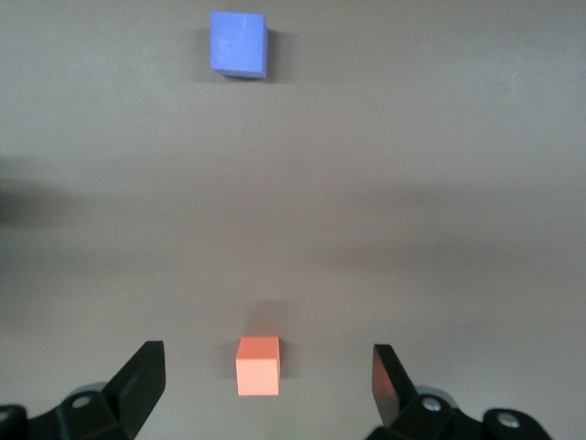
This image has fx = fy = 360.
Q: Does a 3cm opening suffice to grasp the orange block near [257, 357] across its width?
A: No
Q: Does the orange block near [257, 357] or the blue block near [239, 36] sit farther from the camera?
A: The orange block
